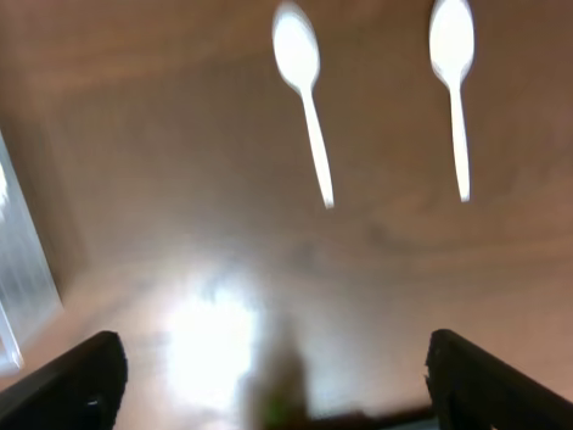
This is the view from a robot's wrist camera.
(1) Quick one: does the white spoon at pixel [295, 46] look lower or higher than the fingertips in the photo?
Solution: In the photo, the white spoon at pixel [295, 46] appears higher than the fingertips.
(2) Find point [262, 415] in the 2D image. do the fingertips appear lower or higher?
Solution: In the 2D image, the fingertips appear higher than point [262, 415].
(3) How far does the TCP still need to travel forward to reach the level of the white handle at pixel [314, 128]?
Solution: The remaining forward travel before the fingers are even with the white handle at pixel [314, 128] is 28.4 centimetres.
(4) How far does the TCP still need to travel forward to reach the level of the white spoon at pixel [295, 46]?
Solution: The remaining forward travel before the fingers are even with the white spoon at pixel [295, 46] is 30.0 centimetres.
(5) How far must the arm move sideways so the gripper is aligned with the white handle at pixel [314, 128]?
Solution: Measured left/right from the fingertips, the white handle at pixel [314, 128] sits 3.9 centimetres to the right.
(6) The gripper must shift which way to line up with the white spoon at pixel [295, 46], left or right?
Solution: The lateral correction needed for the white spoon at pixel [295, 46] is to the right.
